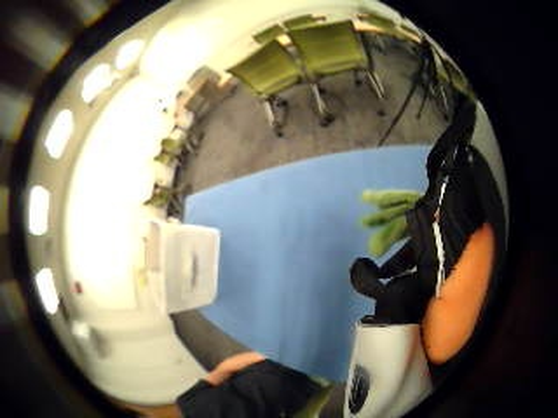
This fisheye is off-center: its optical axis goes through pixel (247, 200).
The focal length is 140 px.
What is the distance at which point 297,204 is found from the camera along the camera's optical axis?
256 mm

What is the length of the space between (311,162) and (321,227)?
0.425ft

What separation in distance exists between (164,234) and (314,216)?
313 mm

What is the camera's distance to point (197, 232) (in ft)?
1.077

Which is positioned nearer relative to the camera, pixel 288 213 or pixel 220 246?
pixel 288 213

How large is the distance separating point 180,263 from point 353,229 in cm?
36.3

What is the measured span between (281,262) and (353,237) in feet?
0.453

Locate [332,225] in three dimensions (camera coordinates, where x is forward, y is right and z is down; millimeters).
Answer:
(206, 144, 44)

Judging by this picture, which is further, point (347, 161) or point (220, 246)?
point (220, 246)

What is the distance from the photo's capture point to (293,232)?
9.68 inches

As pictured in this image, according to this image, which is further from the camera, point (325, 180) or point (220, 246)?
point (220, 246)

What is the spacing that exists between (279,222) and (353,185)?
15.5 centimetres

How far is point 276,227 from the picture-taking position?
27.2 cm

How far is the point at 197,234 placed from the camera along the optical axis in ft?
1.075

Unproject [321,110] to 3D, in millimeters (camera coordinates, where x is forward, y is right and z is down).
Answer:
(917, 622, -759)

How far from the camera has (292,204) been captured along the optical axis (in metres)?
0.263

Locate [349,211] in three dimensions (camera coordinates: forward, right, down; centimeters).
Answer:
(19.2, 16.9, 1.9)

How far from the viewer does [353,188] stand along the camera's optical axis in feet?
0.639

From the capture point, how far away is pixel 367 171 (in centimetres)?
18.2

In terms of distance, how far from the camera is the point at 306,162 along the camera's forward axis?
262 mm

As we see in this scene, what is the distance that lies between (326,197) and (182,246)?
329 millimetres
